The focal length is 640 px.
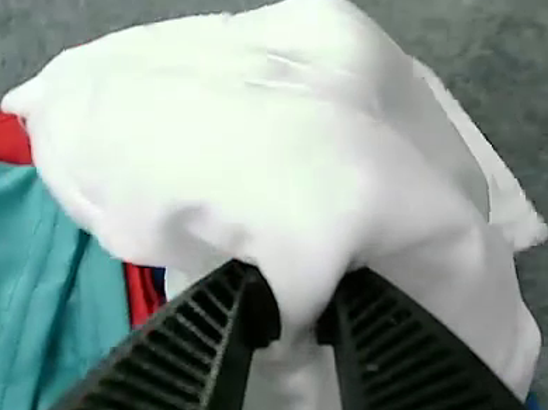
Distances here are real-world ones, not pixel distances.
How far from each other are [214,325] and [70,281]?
170 mm

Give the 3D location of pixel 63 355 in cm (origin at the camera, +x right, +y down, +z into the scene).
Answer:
(-8.1, 5.8, 25.9)

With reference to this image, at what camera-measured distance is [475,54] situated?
297mm

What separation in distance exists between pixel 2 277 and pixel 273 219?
171 mm

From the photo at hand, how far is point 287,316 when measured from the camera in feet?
0.401

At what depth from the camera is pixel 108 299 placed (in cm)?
26.1

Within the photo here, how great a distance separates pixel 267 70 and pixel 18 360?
165 millimetres

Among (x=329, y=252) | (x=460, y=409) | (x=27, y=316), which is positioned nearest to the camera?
(x=460, y=409)

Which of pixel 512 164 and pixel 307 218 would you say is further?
pixel 512 164

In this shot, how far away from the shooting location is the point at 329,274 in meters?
0.119

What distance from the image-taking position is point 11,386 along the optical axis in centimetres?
24.7

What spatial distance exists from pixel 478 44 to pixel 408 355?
0.783 ft

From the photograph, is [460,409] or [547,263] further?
[547,263]

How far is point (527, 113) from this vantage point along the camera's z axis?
28.7 cm

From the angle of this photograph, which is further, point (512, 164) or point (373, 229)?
point (512, 164)

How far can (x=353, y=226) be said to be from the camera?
121mm

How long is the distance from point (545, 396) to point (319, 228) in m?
0.197

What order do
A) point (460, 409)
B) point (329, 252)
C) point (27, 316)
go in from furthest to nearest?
point (27, 316), point (329, 252), point (460, 409)

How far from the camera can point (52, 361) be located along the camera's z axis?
0.844 ft

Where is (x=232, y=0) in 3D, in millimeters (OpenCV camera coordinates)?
(-22, -107, 330)

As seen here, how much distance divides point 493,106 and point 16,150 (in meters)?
0.215

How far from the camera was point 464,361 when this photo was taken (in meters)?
0.093

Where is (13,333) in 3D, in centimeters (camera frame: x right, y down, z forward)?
(-9.7, 4.7, 25.1)
